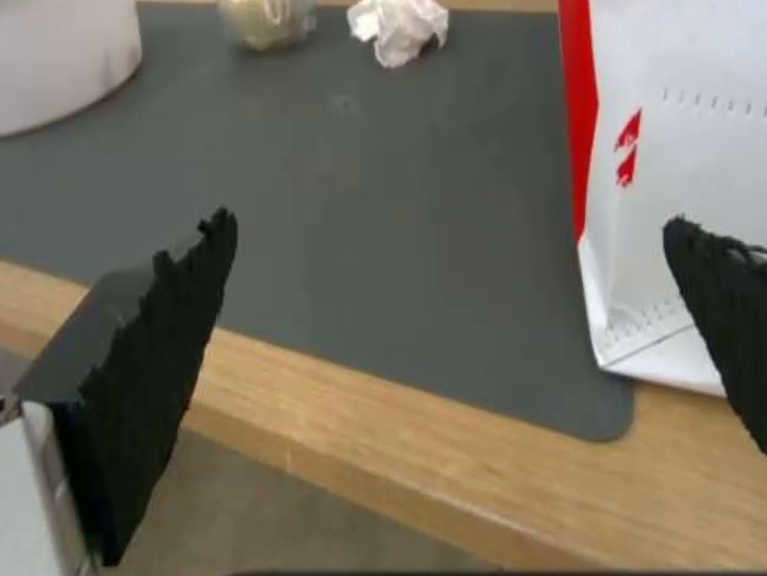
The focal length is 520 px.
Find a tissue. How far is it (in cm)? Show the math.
Pixel: (398, 27)
Opposite edges: (350, 29), (447, 33)
Span in the image = sqrt((447 - 350)^2 + (33 - 29)^2) = 97 px
True span ≈ 9.2 cm
Depth = focal length * true span / span in the image = 520 * 9.2 / 97 = 49.3 cm
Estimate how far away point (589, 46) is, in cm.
19.9
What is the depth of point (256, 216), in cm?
33.7
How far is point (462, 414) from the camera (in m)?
0.223
